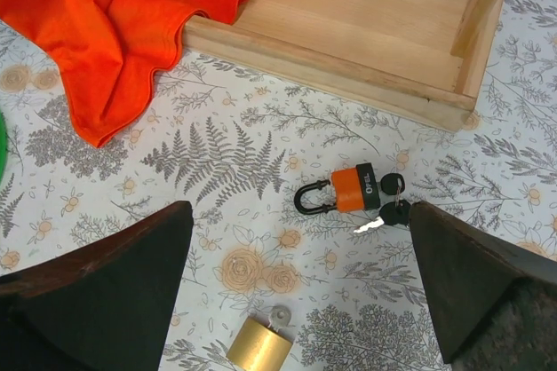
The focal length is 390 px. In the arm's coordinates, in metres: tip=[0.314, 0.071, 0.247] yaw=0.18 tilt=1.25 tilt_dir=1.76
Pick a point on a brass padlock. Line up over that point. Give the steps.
Brass padlock: pixel (260, 344)
Spot straight below the gripper: (313, 272)
Offset right in the image ~ -0.046 m
Offset up in the image ~ -0.063 m
Image right, in the arm's axes = (cos(yaw), sin(yaw)) = (cos(0.18), sin(0.18)) = (0.984, 0.179)
Image up, in the arm's axes = (-sin(yaw), cos(yaw)) = (-0.179, 0.984)
Move = offset right * image right + offset up * image up = -0.046 * (0.984, 0.179) + (-0.063) * (-0.179, 0.984) = (-0.034, -0.070) m
Goal = tip + move = (0.314, 0.071) + (-0.034, -0.070) = (0.280, 0.001) m
Length of the move = sqrt((-0.034)**2 + (-0.070)**2) = 0.078 m
Lined up to begin with (within 0.02 m)? 0.078 >= 0.02, so no
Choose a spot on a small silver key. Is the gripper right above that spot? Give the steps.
Small silver key: pixel (281, 314)
Spot straight below the gripper: (313, 272)
Offset right in the image ~ -0.030 m
Offset up in the image ~ -0.038 m
Image right, in the arm's axes = (cos(yaw), sin(yaw)) = (cos(0.18), sin(0.18)) = (0.984, 0.179)
Image up, in the arm's axes = (-sin(yaw), cos(yaw)) = (-0.179, 0.984)
Move = offset right * image right + offset up * image up = -0.030 * (0.984, 0.179) + (-0.038) * (-0.179, 0.984) = (-0.023, -0.043) m
Goal = tip + move = (0.314, 0.071) + (-0.023, -0.043) = (0.291, 0.028) m
Length of the move = sqrt((-0.023)**2 + (-0.043)**2) = 0.049 m
Lined up (within 0.02 m)? 0.049 >= 0.02, so no
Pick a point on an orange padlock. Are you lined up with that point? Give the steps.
Orange padlock: pixel (355, 189)
Spot straight below the gripper: (313, 272)
Offset right in the image ~ 0.043 m
Offset up in the image ~ 0.076 m
Image right, in the arm's axes = (cos(yaw), sin(yaw)) = (cos(0.18), sin(0.18)) = (0.984, 0.179)
Image up, in the arm's axes = (-sin(yaw), cos(yaw)) = (-0.179, 0.984)
Move = offset right * image right + offset up * image up = 0.043 * (0.984, 0.179) + 0.076 * (-0.179, 0.984) = (0.029, 0.082) m
Goal = tip + move = (0.314, 0.071) + (0.029, 0.082) = (0.343, 0.153) m
Length of the move = sqrt(0.029**2 + 0.082**2) = 0.087 m
Lined up (within 0.02 m)? 0.087 >= 0.02, so no
